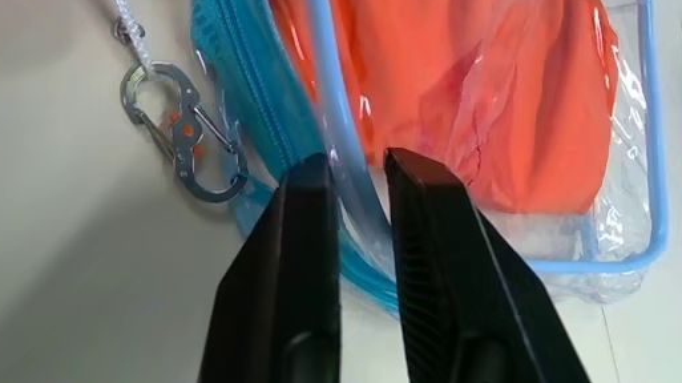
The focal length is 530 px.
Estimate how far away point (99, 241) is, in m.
0.097
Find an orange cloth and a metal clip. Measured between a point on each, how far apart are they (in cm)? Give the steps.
Orange cloth: pixel (476, 40), depth ≈ 15.7 cm
Metal clip: pixel (178, 146), depth ≈ 11.4 cm
Offset across the image ≈ 8.3 cm
Depth offset = 15.7 - 11.4 = 4.3 cm
Straight-line distance = √(offset across the image² + depth offset²) = √(8.3² + 4.3²) = 9.3 cm
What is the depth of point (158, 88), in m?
0.114
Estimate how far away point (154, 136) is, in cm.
11.1
